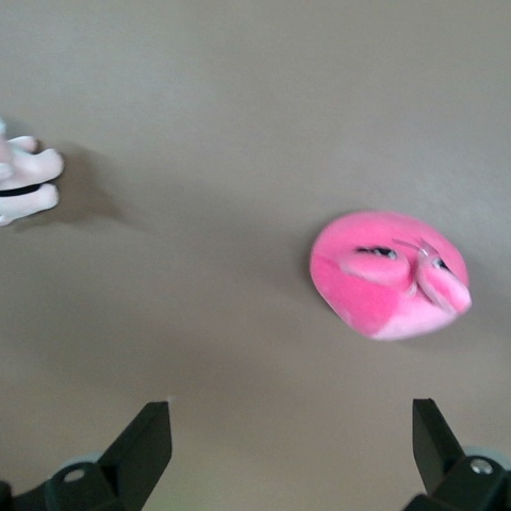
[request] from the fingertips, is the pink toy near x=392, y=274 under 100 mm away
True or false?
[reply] False
